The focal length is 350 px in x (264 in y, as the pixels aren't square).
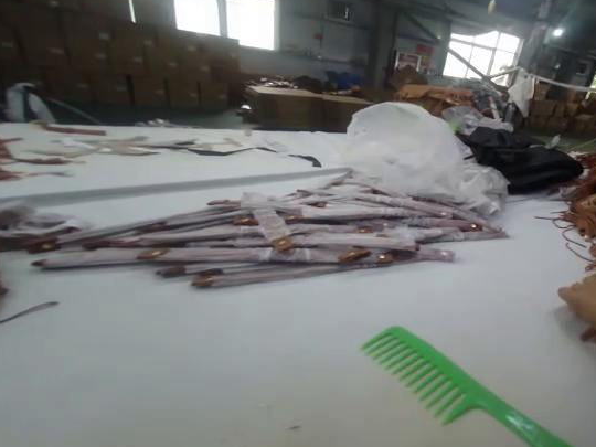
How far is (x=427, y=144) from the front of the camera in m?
0.710

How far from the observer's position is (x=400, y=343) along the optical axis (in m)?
0.419

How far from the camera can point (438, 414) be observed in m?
0.333

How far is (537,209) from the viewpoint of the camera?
0.792 metres

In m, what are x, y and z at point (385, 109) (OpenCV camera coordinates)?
(0.176, -0.331, 0.731)

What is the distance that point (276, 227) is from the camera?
0.643 meters

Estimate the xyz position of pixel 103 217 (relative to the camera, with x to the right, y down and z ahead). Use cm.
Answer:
(-29.3, -2.1, 73.4)

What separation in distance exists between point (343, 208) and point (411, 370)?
1.369 ft

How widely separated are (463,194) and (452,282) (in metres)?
0.325

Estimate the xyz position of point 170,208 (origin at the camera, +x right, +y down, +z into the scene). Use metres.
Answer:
(-0.213, -0.041, 0.764)

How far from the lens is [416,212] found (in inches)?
28.02

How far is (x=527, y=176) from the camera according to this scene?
0.900 metres

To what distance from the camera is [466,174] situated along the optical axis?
747mm

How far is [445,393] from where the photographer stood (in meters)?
0.348

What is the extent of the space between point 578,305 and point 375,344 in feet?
0.847
